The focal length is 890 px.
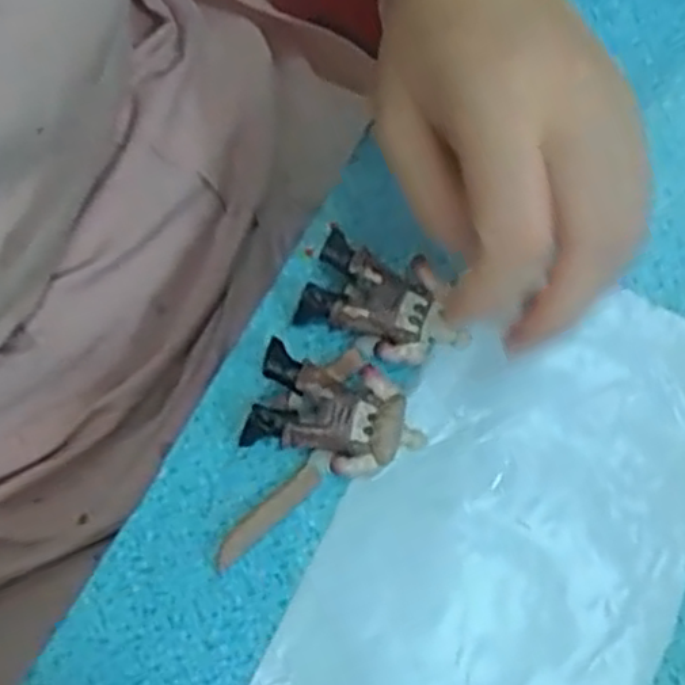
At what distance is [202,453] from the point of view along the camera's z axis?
0.31 m

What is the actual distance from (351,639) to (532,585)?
0.06 m

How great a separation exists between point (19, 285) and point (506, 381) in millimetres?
190

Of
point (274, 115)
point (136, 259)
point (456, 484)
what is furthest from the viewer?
point (274, 115)

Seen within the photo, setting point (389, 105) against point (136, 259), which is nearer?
point (389, 105)

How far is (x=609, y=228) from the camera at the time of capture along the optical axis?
0.778 ft

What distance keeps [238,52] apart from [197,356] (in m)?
0.16

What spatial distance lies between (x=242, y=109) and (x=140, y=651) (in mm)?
284

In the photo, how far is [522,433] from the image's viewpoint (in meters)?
0.31

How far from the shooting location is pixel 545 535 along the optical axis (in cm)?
30.1

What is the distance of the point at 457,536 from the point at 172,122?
23.7 centimetres

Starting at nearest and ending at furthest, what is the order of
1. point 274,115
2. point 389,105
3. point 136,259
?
point 389,105 → point 136,259 → point 274,115

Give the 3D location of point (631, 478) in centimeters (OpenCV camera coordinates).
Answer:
(10.3, 4.8, 30.7)

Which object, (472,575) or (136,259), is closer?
(472,575)

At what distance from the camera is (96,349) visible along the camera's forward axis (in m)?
0.40

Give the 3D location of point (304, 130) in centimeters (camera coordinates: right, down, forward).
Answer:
(-1.9, -11.3, 49.9)

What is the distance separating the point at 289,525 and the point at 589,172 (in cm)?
15.0

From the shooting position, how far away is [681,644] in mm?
283

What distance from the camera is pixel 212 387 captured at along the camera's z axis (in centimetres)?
32.0

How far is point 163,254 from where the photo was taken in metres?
0.42

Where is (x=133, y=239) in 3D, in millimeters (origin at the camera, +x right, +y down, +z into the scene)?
(-90, -44, 406)

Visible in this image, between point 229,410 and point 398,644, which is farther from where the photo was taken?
point 229,410

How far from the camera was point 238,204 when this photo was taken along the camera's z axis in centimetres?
45.3
